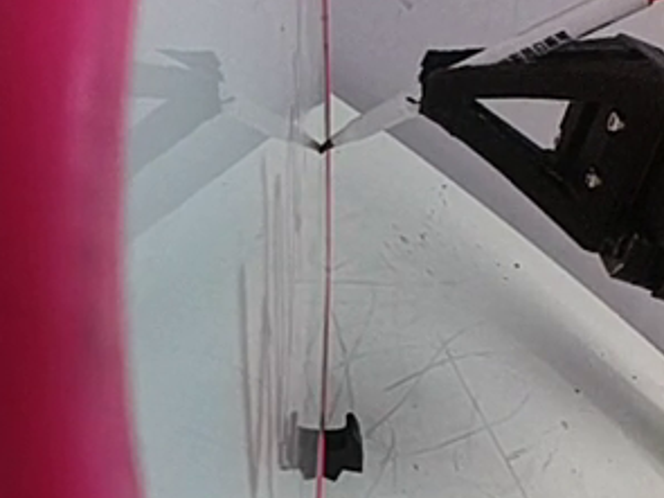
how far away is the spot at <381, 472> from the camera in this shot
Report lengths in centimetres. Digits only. 38.8
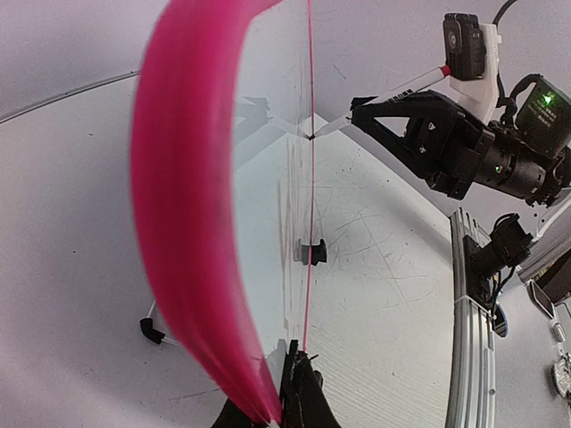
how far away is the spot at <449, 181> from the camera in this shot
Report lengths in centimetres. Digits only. 21.8
